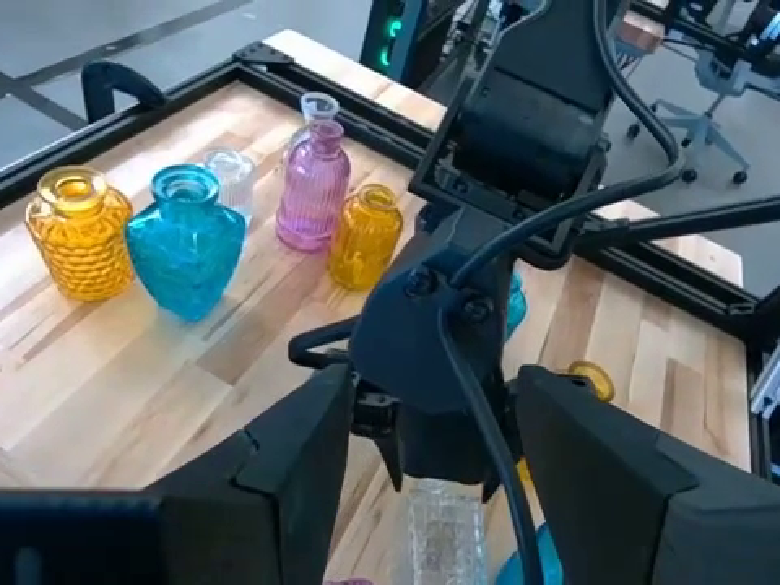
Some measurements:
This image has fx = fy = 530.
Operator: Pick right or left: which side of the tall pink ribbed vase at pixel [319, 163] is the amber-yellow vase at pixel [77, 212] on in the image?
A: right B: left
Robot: B
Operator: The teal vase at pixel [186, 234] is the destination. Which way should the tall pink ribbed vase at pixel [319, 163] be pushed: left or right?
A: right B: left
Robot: B
